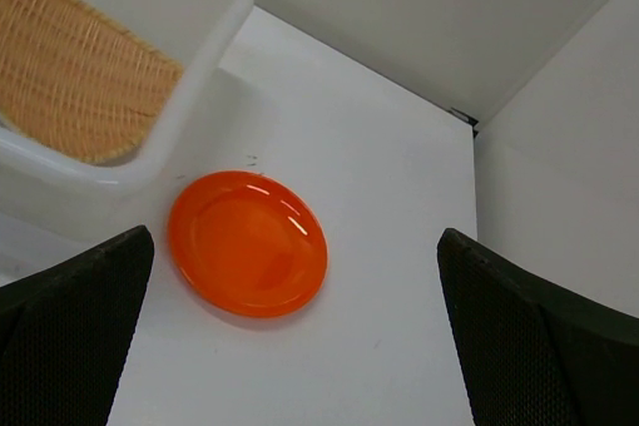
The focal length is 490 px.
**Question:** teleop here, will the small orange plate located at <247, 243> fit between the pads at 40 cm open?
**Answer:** yep

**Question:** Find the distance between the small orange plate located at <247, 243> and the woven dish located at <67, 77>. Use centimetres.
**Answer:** 22.1 cm

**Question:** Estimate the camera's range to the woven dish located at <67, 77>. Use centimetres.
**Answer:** 43.8 cm

